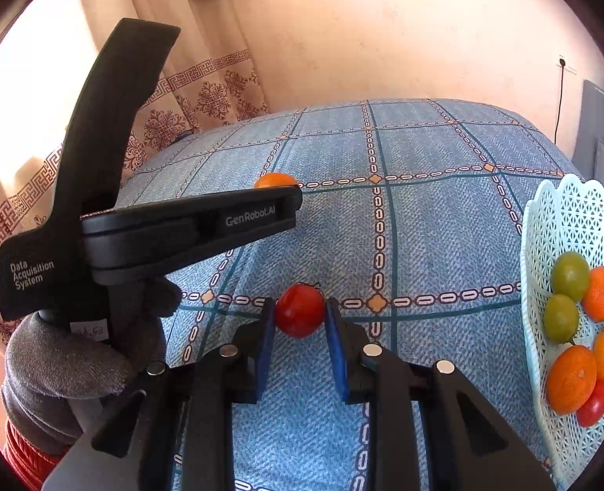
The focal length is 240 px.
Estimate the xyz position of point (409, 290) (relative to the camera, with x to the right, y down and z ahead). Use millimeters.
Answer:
(70, 29, 144)

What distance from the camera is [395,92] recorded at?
2.694 feet

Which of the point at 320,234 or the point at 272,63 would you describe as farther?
the point at 272,63

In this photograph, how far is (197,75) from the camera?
56.5 cm

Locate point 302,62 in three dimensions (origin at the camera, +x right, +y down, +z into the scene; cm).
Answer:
(0.6, -78.1, 81.5)

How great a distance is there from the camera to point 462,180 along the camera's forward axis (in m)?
0.185

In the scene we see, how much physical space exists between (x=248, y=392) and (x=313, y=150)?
0.896 feet

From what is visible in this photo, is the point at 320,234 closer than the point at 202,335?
No

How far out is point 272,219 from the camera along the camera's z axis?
9.8cm

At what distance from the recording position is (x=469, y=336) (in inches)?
4.37

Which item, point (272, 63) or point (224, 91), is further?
point (272, 63)

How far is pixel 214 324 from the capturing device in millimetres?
162

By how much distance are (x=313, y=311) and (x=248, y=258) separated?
104 millimetres

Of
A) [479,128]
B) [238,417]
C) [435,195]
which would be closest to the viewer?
[238,417]

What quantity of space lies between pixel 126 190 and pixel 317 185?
39.2cm

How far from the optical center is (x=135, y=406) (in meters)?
0.045

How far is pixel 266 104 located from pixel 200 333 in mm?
1124

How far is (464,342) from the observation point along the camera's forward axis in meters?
0.110

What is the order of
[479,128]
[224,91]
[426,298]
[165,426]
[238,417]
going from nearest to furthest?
[165,426] < [238,417] < [426,298] < [479,128] < [224,91]

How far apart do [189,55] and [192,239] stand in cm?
79.4

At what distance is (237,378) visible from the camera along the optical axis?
0.219 feet

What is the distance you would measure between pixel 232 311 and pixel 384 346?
0.107 m

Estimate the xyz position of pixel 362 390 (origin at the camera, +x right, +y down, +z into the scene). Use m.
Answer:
(0.018, 0.044, 0.061)
